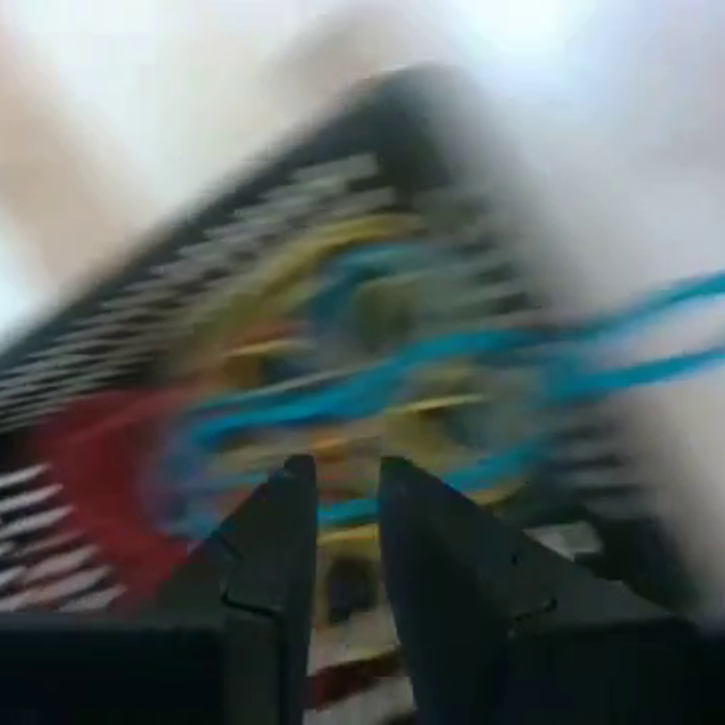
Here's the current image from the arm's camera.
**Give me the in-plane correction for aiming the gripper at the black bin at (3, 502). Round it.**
4in to the left and 2in down to line up with the black bin at (3, 502).

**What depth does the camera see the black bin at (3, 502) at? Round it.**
Its depth is about 7in.

